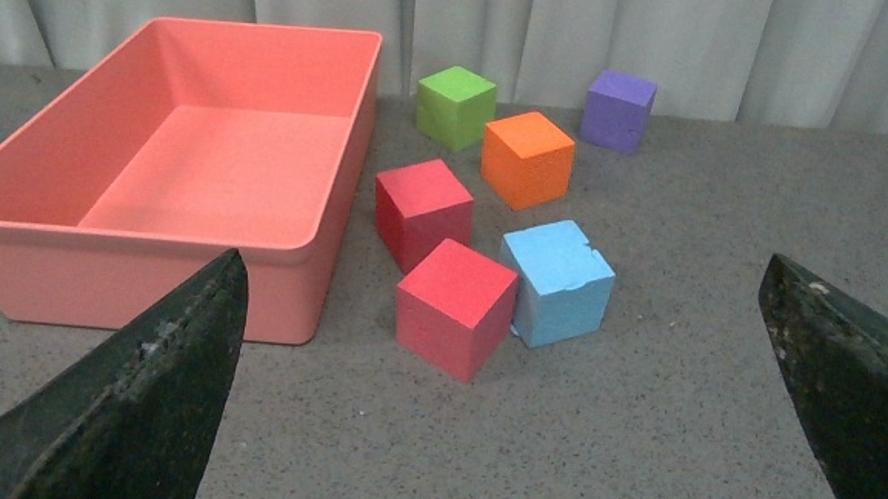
**How wide should I open the fingers to get around the purple cube at (619, 99) (centimeters)? Roughly is fine.**
6 cm.

